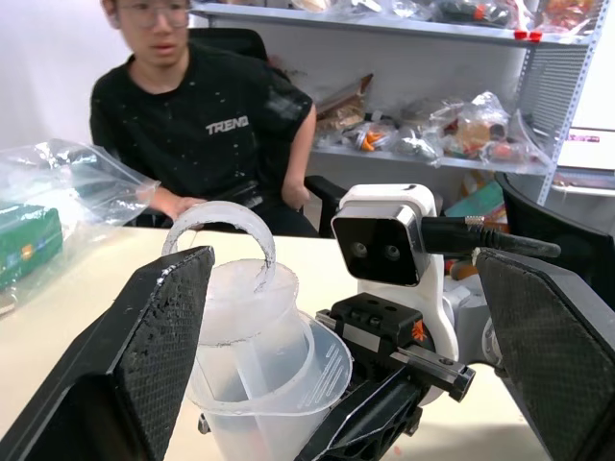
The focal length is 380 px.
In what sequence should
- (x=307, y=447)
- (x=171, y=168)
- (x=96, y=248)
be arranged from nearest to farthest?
1. (x=307, y=447)
2. (x=96, y=248)
3. (x=171, y=168)

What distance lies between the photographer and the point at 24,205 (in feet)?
1.59

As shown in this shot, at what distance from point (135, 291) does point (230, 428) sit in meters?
0.08

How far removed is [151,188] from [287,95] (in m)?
0.47

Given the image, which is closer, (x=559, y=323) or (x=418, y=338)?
(x=559, y=323)

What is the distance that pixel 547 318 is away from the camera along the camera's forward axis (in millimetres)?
71

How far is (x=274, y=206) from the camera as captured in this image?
1037 mm

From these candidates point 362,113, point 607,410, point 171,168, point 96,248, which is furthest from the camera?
point 362,113

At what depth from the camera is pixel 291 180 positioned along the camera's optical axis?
102.1 centimetres

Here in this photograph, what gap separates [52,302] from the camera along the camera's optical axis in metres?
0.45

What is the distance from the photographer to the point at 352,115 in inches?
58.36

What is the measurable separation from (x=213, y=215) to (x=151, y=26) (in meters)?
0.82

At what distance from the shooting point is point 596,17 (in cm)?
122.6

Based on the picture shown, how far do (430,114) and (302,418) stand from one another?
5.002 feet

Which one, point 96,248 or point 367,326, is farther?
point 96,248

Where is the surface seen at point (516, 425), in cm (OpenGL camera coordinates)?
(19.6, -18.0, -34.8)

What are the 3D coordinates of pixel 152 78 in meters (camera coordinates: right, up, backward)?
(-0.350, 0.353, -0.853)

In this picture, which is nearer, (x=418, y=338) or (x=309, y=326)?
(x=309, y=326)

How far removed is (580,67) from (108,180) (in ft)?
4.79

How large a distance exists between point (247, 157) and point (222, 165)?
66mm

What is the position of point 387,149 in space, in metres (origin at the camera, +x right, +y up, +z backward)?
(0.321, 0.333, -1.499)

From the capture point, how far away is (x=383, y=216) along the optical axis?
0.18 m

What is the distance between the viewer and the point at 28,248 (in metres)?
0.47
